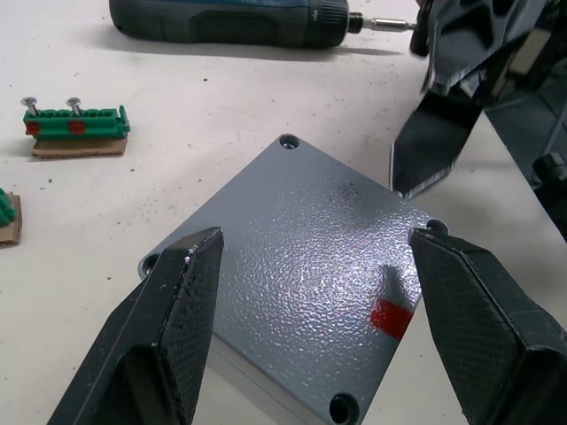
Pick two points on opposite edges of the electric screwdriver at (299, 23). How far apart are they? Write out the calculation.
Physical span ≈ 23.0 cm
Endpoints: (114, 23), (409, 23)
Apparent span = 409 - 114 = 295 px
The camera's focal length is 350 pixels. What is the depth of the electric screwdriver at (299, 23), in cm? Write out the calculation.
Distance from the camera = focal length * physical span / apparent span = 350 * 23.0 / 295 = 27.3 cm
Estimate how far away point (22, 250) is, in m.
0.152
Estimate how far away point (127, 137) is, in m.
0.195
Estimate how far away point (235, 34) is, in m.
0.257
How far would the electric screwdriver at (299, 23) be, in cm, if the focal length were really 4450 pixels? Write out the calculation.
Distance from the camera = focal length * physical span / apparent span = 4450 * 23.0 / 295 = 346.9 cm
